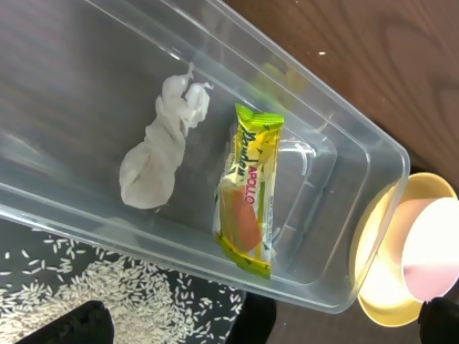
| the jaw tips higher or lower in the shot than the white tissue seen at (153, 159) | Lower. |
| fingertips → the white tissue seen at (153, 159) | 17.8 cm. |
